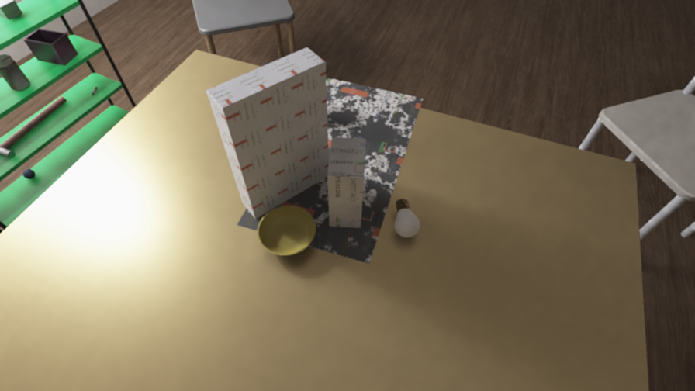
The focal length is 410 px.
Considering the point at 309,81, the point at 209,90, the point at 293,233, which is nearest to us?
the point at 209,90

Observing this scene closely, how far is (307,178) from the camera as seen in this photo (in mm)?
847

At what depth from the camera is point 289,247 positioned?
0.78 metres

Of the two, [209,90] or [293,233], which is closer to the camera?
[209,90]

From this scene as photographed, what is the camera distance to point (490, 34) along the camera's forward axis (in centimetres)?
263.5

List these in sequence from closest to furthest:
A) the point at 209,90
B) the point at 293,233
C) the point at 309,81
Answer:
the point at 209,90, the point at 309,81, the point at 293,233

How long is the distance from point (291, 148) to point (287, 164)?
0.04m

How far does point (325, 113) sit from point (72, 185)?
57.4 cm

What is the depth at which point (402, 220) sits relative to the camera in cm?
77.1

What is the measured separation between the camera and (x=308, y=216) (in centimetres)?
79.5

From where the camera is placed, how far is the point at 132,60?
2409mm

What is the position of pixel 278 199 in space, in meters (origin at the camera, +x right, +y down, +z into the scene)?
(-0.140, 0.009, 0.829)

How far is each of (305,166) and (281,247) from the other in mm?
166

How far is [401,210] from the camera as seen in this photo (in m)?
0.80

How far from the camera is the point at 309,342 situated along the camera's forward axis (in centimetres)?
67.6

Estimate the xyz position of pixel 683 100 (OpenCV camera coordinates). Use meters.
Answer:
(1.281, -0.362, 1.549)

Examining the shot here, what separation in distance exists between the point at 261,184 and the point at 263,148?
0.283ft

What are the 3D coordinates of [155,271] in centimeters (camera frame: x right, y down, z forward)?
(-35.4, 14.1, 74.9)

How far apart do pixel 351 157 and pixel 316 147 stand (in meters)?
0.11

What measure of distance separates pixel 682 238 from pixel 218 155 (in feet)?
6.24

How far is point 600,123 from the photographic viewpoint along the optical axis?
1.52m

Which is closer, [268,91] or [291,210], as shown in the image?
[268,91]
